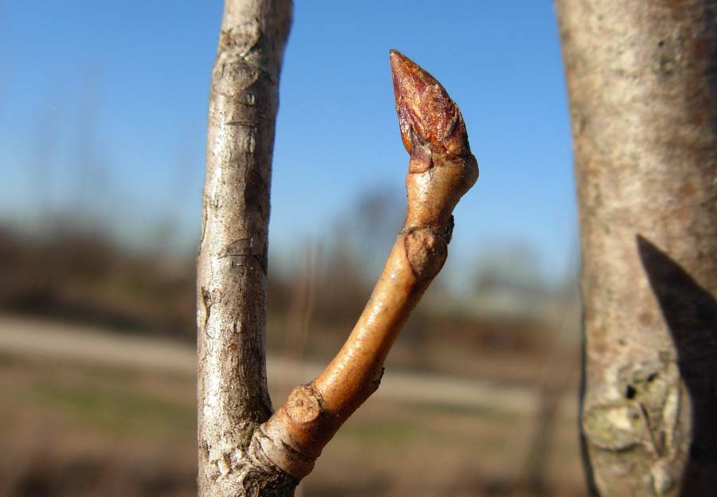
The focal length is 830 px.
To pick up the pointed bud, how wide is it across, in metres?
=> 0.007 m.
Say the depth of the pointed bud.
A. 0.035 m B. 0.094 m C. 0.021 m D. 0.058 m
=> B
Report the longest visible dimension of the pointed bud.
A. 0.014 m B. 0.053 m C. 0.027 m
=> A
